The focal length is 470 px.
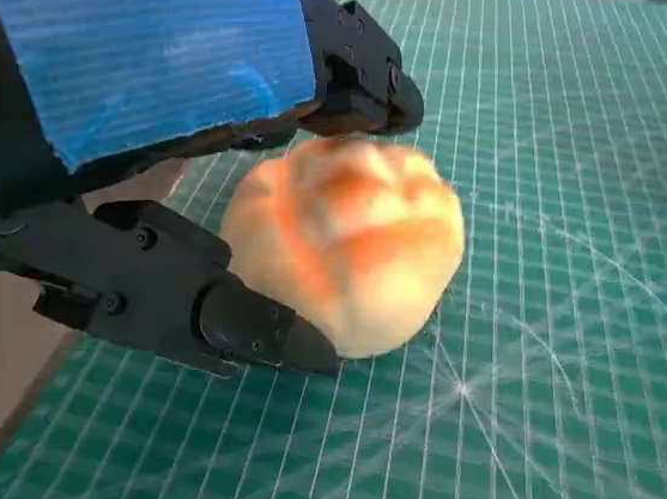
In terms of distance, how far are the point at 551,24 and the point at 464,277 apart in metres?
0.249

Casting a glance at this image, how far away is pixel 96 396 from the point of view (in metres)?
0.139

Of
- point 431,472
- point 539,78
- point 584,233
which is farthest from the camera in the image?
point 539,78

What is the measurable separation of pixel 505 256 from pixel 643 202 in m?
0.079

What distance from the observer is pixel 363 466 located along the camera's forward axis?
0.131 metres

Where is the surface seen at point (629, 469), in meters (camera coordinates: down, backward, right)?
(0.062, -0.134, 0.084)

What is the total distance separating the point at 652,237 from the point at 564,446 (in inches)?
4.22

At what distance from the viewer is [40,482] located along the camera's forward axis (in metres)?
0.123

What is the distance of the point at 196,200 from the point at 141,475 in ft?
0.349

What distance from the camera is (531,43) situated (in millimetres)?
304

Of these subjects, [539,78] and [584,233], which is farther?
[539,78]

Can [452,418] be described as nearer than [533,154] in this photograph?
Yes

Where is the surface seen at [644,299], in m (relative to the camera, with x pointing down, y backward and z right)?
(0.019, -0.174, 0.115)

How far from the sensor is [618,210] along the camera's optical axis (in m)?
0.205

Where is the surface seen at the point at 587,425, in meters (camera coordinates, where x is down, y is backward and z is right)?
(0.053, -0.142, 0.076)

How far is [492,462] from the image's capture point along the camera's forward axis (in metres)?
0.133

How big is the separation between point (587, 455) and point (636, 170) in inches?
5.88

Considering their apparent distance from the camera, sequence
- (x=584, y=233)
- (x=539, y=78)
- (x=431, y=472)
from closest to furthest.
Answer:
(x=431, y=472)
(x=584, y=233)
(x=539, y=78)

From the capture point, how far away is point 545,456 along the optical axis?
0.444 ft

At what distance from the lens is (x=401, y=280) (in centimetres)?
12.0

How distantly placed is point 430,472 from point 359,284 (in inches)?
2.30

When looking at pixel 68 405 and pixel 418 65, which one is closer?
pixel 68 405

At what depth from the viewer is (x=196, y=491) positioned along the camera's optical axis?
124 millimetres
